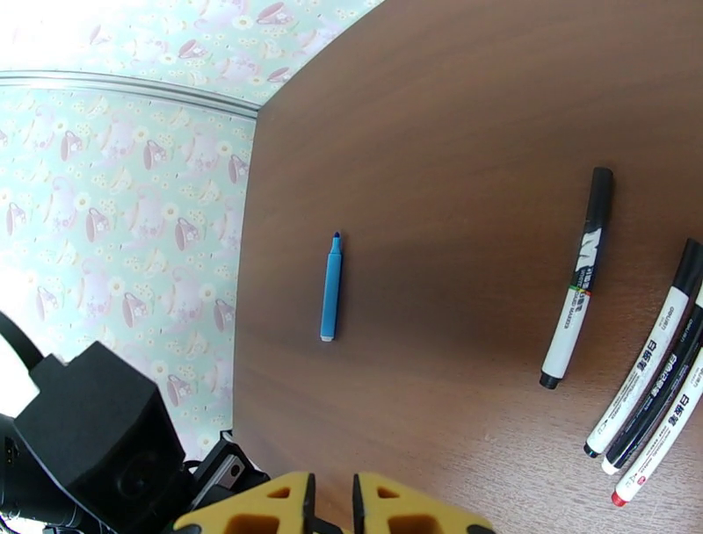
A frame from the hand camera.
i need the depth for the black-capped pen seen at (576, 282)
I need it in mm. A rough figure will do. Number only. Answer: 191
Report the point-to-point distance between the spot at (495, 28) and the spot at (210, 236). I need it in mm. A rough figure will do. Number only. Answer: 651
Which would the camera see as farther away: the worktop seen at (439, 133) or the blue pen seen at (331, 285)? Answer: blue pen
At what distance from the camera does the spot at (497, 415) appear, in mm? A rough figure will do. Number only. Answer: 244
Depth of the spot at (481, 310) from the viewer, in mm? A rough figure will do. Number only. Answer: 266
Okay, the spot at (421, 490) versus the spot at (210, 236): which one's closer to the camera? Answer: spot at (421, 490)
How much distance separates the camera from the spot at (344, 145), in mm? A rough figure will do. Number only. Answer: 433
